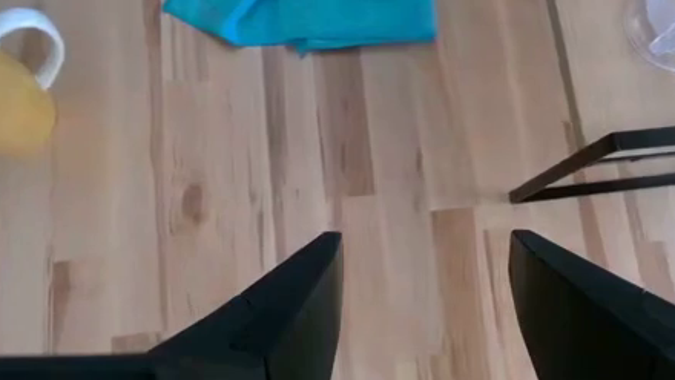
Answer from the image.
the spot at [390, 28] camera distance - 43.9 centimetres
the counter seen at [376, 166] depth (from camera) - 43.1 centimetres
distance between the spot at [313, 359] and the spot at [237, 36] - 40.5 centimetres
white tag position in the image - Not visible
